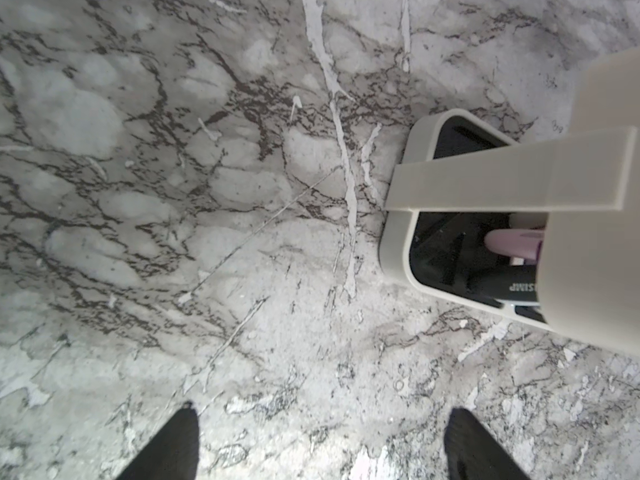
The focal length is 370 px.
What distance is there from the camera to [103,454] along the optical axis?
5.27 inches

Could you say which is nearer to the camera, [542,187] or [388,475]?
[542,187]

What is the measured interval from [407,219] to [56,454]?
151mm

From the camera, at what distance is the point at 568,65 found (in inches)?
8.62

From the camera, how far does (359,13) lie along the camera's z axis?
0.526 feet

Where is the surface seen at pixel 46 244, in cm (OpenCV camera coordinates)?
(-8.9, 0.1, 12.1)

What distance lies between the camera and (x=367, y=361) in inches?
6.96

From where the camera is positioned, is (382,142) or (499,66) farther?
(499,66)

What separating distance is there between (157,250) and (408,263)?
0.333 ft

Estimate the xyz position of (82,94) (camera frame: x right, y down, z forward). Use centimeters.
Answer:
(-7.9, -4.6, 12.1)

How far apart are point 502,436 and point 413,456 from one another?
62 millimetres

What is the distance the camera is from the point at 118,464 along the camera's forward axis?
0.448 feet

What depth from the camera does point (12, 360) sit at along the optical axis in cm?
12.0

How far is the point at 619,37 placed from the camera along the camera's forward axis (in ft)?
0.777

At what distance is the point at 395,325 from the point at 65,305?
0.135 meters

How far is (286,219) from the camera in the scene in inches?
6.09

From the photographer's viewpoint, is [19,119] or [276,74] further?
[276,74]

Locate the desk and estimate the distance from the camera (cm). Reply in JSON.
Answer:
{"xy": [60, 165], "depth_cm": 12.0}
